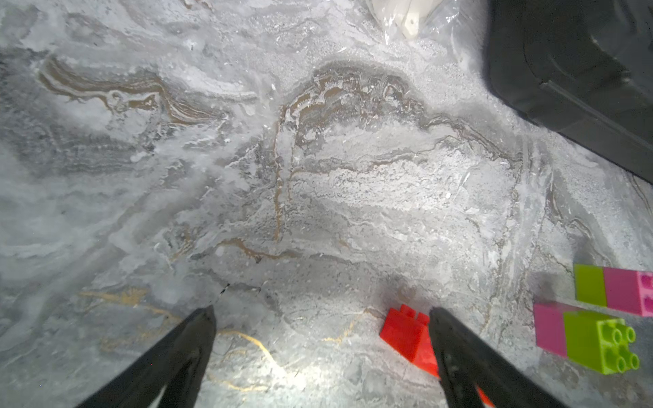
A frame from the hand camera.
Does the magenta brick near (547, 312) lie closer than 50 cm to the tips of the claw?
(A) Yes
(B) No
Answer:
A
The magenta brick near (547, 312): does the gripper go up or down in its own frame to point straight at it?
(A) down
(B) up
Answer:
A
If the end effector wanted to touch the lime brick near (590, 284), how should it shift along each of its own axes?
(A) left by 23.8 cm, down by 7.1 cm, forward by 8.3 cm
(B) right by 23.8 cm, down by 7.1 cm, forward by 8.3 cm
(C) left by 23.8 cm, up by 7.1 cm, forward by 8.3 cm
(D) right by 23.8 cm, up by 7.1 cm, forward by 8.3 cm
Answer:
B
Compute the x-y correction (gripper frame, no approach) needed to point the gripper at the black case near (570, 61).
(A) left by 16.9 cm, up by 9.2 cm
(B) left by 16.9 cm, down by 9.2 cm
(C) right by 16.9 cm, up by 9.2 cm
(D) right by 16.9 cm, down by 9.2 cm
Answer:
C
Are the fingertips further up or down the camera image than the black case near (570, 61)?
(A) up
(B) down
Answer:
B
